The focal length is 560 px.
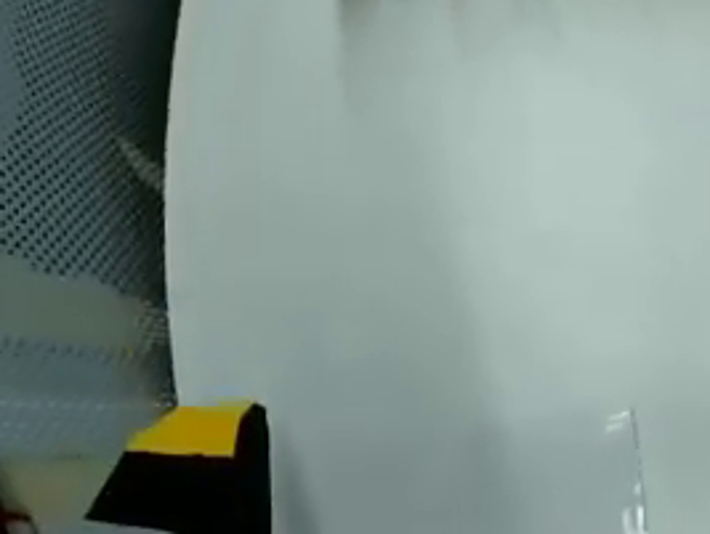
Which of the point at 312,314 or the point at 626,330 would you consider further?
the point at 312,314

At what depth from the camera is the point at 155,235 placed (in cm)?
21.2

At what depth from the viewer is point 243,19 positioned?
0.20m

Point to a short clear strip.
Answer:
(623, 484)

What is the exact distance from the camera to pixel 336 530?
15.4 cm

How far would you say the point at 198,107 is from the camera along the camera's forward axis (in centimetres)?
19.4

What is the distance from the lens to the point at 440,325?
0.16 metres

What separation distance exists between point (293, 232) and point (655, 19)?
5.63 inches

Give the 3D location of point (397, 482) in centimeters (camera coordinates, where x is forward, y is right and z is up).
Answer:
(15.3, 0.8, -6.1)

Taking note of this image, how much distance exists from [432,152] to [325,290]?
5.3 centimetres

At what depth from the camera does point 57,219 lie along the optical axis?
17.9 cm

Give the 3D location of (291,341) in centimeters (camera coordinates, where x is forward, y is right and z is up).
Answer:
(16.8, -2.0, -2.2)

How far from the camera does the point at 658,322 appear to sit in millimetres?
143

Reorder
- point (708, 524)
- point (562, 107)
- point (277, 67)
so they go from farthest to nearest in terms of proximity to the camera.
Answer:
1. point (277, 67)
2. point (562, 107)
3. point (708, 524)

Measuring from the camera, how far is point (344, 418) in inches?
6.29

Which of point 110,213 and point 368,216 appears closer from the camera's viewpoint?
point 368,216

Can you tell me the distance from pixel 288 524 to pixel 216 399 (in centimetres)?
4.3

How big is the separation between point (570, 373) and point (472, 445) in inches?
1.34
